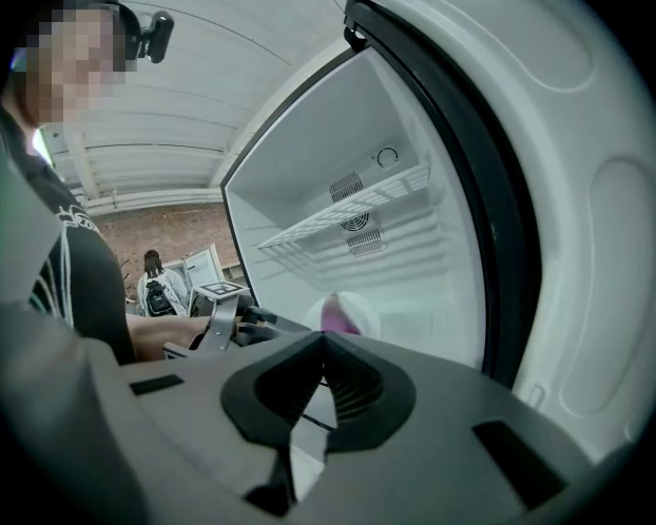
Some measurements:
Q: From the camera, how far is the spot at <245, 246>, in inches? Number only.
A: 12.9
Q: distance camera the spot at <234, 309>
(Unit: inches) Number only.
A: 6.5
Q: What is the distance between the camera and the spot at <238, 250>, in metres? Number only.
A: 0.326
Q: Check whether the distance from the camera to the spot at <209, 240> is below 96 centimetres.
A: no
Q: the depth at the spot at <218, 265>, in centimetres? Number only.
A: 160.7
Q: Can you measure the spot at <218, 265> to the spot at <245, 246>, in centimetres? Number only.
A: 165.9
